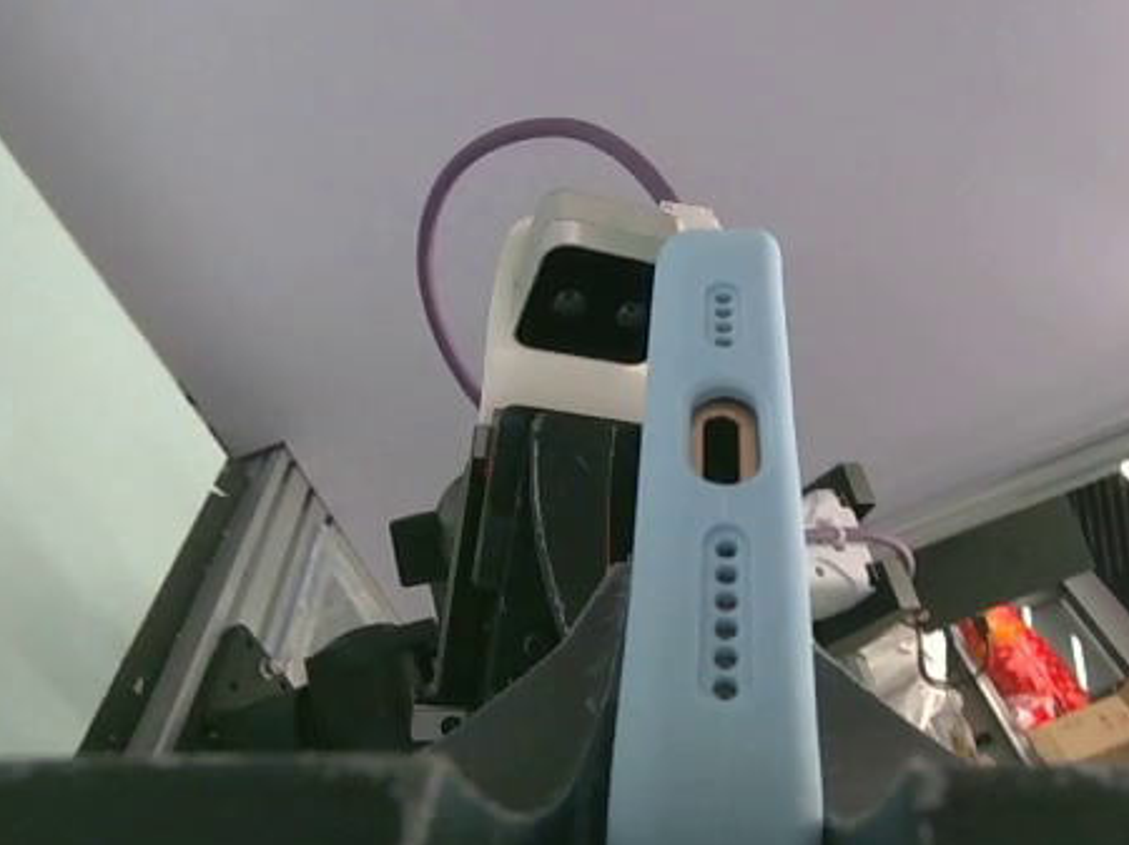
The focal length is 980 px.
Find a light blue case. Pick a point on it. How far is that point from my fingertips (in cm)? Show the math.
Where the fingertips would meet: pixel (691, 580), depth ≈ 14.9 cm
Light blue case: pixel (713, 818), depth ≈ 6.7 cm
Ahead = object depth - fingertip depth = 6.7 - 14.9 = -8.2 cm
Right of the fingertips ≈ 0.3 cm
Down from the fingertips ≈ 0.7 cm
Total distance = √(ahead² + right² + down²) = √((-8.2)² + 0.3² + 0.7²) = 8.2 cm
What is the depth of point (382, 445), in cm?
82.3
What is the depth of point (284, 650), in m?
0.68
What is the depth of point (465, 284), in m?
0.77
